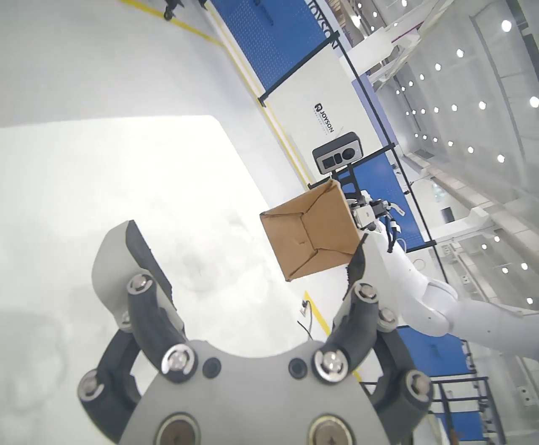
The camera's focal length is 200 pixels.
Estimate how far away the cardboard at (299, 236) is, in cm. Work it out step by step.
Real size ≈ 8.4 cm
Edges: (272, 248), (351, 216)
Size in pixels = √((351 - 272)² + (248 - 216)²) = 85 px
Distance = focal length × real size / size in pixels = 200 × 8.4 / 85 = 19.8 cm
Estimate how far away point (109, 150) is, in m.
0.30
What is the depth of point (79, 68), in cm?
92.0
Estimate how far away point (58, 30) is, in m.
0.88
